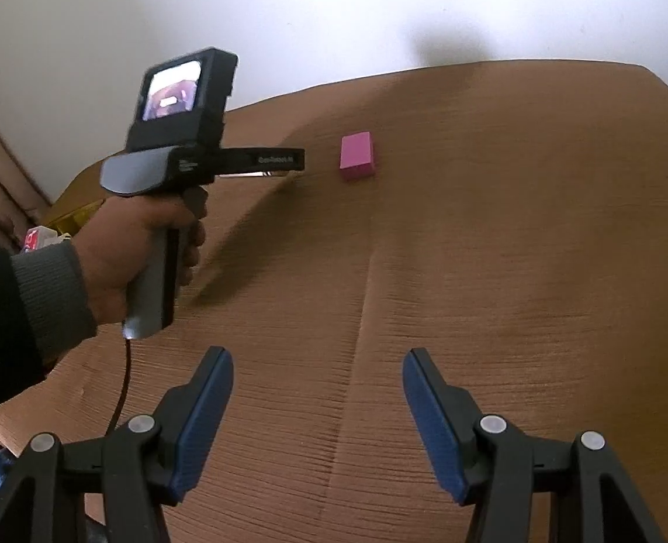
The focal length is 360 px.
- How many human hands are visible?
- There is one human hand visible.
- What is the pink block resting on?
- The brown surface.
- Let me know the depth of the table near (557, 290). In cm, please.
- 19.5 cm
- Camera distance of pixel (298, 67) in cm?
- 49.6 cm
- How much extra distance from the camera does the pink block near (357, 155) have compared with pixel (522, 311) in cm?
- 13.0 cm
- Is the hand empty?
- No, it is holding a device with a screen.
